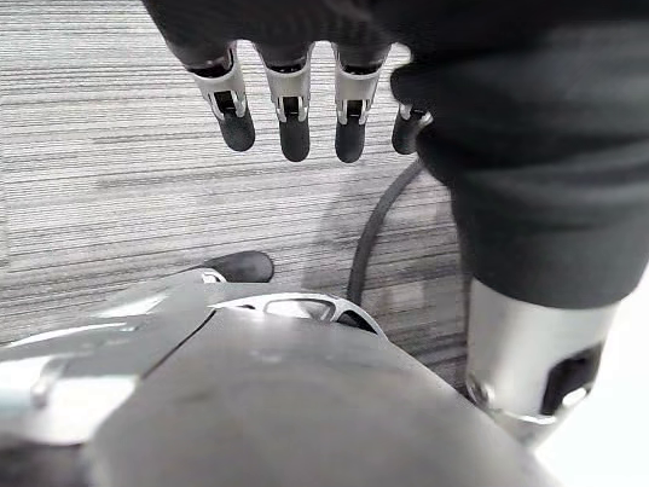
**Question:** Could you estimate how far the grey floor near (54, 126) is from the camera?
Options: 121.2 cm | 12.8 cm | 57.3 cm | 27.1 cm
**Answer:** 57.3 cm

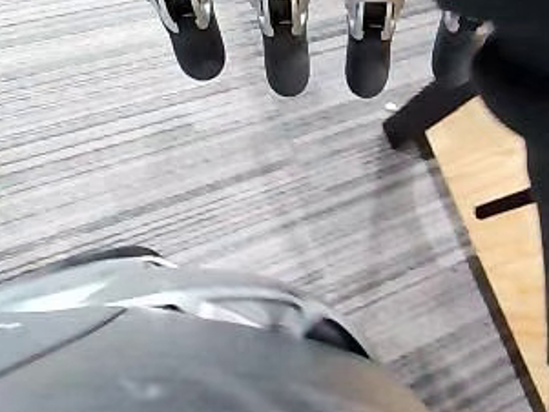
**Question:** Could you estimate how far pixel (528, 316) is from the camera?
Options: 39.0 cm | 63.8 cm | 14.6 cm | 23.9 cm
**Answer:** 63.8 cm

